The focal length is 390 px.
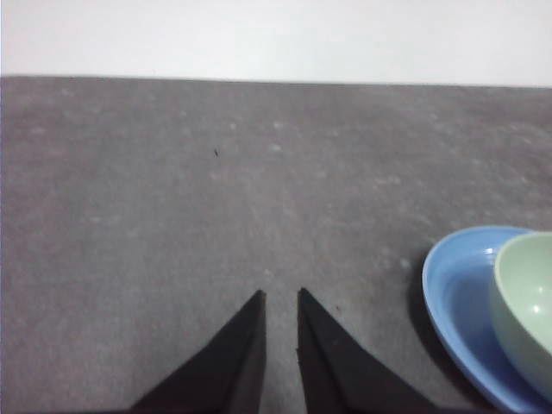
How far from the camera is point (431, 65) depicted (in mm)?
771

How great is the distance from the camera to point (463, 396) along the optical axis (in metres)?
0.240

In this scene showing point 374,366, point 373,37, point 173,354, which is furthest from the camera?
point 373,37

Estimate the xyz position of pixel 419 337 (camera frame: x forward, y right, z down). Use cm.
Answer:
(27.3, 9.5, 9.0)

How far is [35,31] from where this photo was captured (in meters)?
0.609

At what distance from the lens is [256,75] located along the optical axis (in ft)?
2.348

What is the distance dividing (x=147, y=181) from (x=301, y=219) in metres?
0.167

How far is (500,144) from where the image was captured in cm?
57.6

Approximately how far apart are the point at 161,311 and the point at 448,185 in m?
0.348

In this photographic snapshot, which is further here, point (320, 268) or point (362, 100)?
point (362, 100)

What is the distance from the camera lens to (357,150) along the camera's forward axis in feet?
1.694

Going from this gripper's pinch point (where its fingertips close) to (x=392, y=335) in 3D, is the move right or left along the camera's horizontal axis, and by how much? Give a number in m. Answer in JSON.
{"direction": "right", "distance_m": 0.075}

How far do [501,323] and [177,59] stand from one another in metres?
0.629

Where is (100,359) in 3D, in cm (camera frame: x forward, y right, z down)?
(23.9, -11.1, 9.2)

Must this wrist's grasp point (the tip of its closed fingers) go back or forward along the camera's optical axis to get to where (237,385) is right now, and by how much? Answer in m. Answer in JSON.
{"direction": "back", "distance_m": 0.044}

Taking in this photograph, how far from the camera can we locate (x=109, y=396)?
0.725ft

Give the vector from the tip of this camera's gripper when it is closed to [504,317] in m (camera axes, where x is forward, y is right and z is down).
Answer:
(0.101, 0.126, 0.033)

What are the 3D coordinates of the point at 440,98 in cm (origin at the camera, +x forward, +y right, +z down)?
(73.2, 29.3, -20.3)

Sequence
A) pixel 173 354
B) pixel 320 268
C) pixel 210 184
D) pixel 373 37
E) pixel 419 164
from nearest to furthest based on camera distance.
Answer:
1. pixel 173 354
2. pixel 320 268
3. pixel 210 184
4. pixel 419 164
5. pixel 373 37

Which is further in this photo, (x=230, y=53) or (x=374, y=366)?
(x=230, y=53)

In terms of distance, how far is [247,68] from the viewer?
0.705 meters

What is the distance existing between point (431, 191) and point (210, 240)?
0.848ft

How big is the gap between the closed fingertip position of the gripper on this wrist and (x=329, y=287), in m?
0.190

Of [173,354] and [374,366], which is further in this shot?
[173,354]

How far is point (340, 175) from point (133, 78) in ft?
1.399

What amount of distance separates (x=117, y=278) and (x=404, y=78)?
2.225ft

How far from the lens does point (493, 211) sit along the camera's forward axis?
0.420 m
